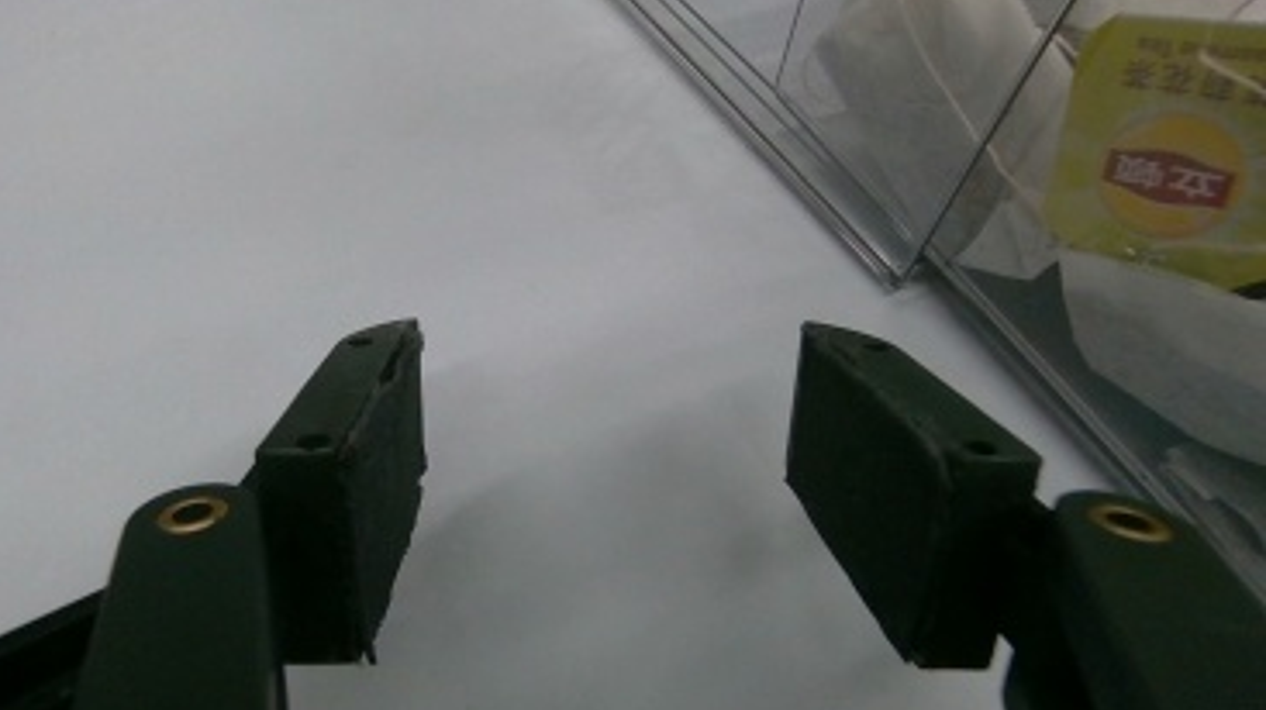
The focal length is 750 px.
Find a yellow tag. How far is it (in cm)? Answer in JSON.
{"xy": [1157, 194], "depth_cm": 9.7}
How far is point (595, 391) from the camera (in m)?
0.131
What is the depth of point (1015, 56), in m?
0.109
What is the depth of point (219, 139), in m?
0.169
